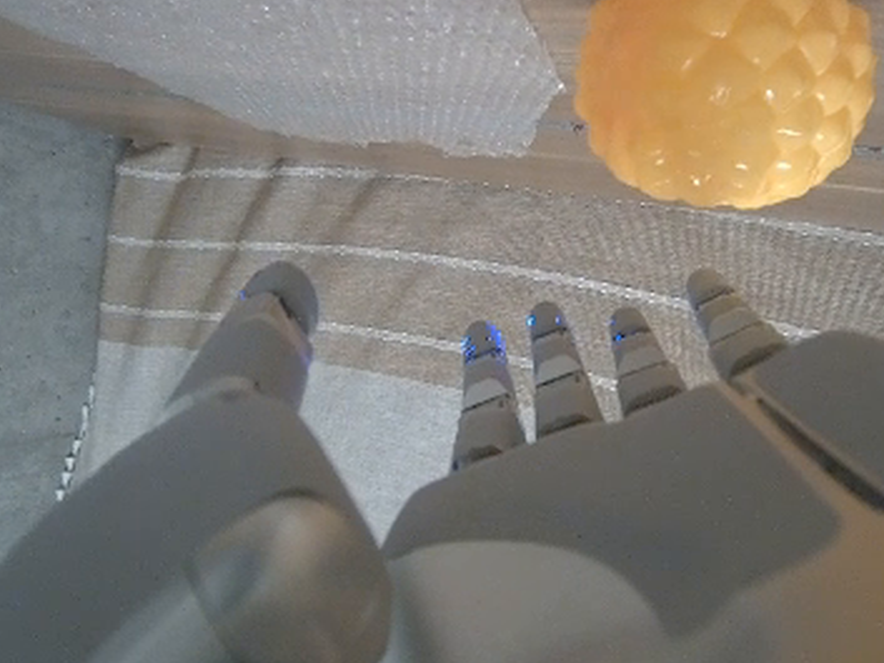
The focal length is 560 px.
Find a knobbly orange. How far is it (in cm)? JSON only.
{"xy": [724, 66], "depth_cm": 15.9}
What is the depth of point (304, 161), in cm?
85.6
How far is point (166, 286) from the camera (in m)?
0.944
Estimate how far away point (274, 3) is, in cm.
30.8
